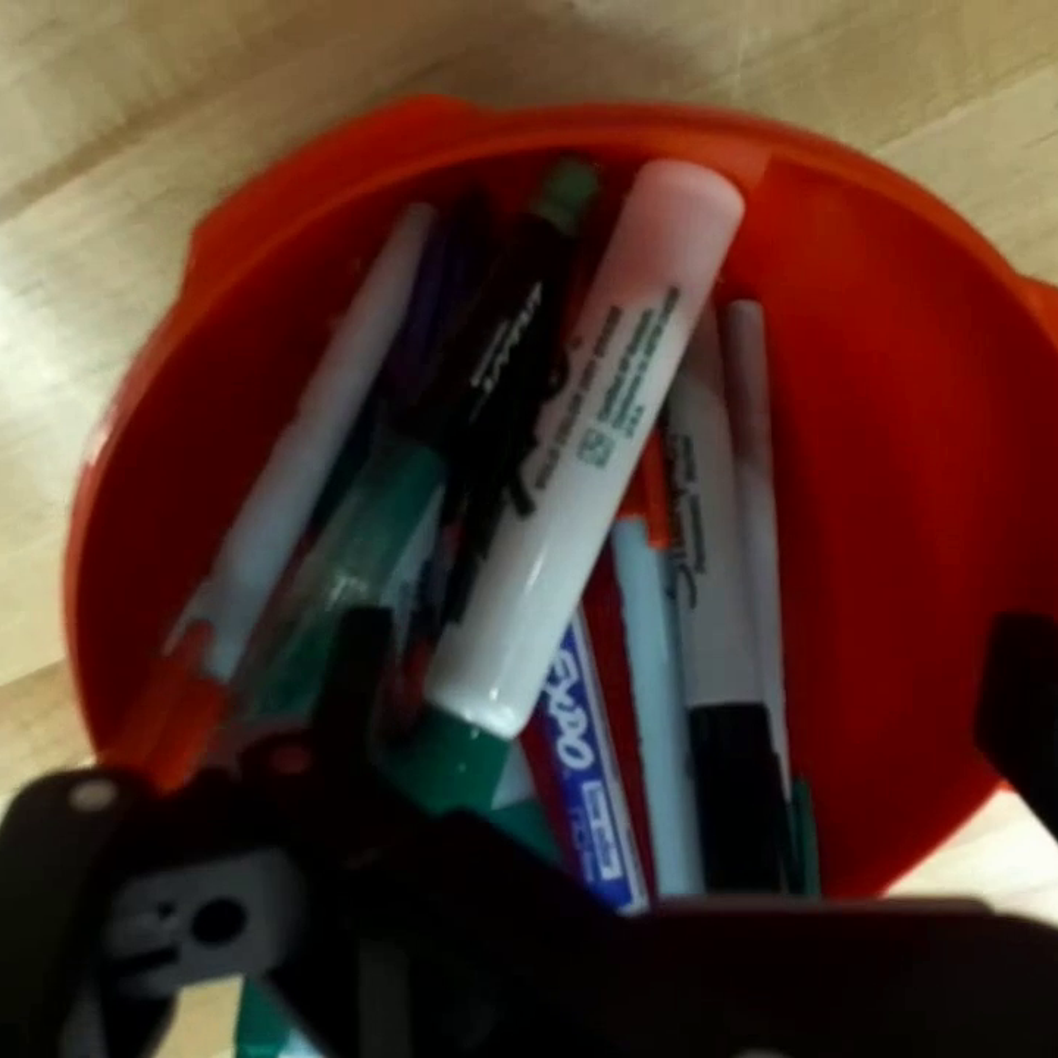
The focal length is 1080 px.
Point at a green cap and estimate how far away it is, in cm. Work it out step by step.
Location: (570, 185)
Edge pixels: (549, 223), (588, 160)
Span in the image = √((588 - 549)² + (223 - 160)²) = 74 px
Real span ≈ 1.1 cm
Distance from the camera = focal length · real span / span in the image = 1080 · 1.1 / 74 = 16.1 cm
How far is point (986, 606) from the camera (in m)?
0.178
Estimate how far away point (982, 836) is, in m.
0.286
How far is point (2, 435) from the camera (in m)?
0.205
